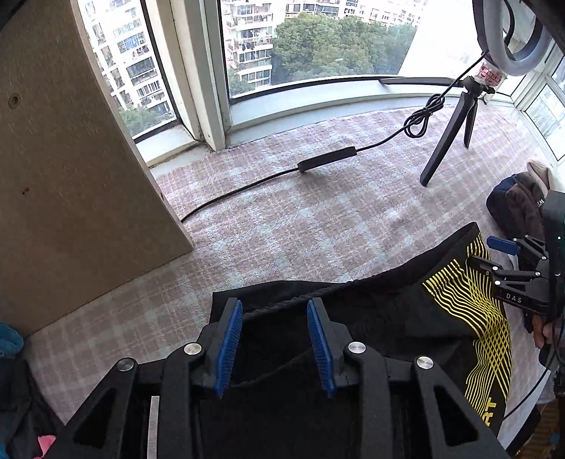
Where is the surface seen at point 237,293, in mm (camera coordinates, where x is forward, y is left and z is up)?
(207, 43, -60)

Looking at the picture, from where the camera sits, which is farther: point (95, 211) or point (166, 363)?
point (95, 211)

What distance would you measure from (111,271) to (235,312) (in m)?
0.165

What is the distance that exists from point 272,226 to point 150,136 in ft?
0.673

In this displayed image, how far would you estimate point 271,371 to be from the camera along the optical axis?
0.590ft

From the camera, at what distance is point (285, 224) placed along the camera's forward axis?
241mm

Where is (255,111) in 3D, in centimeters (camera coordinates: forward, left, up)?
(28.0, 3.6, 16.0)

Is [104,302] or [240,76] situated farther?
[240,76]

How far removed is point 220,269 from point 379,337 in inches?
6.74

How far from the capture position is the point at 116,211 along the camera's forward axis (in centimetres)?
13.6

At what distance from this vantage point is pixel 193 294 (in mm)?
207

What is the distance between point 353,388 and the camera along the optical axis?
59 mm

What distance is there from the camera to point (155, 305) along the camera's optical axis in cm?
19.9

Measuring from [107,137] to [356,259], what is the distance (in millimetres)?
241

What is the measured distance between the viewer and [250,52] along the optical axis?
216 mm

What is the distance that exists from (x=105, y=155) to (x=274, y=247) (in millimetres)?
174

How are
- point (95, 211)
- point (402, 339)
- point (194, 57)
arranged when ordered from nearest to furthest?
point (95, 211), point (194, 57), point (402, 339)

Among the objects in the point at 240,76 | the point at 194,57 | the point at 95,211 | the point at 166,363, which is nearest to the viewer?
the point at 166,363

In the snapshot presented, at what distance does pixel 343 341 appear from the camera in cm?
8.0

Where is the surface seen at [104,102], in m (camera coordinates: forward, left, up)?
(0.080, 0.093, 0.069)

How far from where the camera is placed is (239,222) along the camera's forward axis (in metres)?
0.238

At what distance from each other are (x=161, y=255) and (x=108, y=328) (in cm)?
11.2
